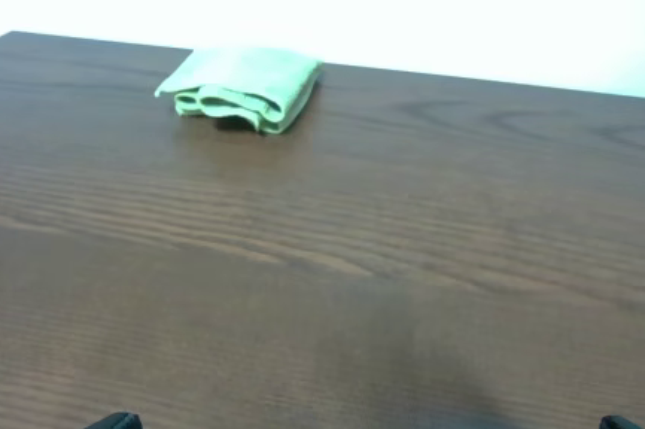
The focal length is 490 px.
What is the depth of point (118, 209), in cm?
36.2
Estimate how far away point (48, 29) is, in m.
0.615
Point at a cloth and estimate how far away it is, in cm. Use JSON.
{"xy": [249, 84], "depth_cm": 43.8}
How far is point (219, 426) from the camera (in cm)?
24.3
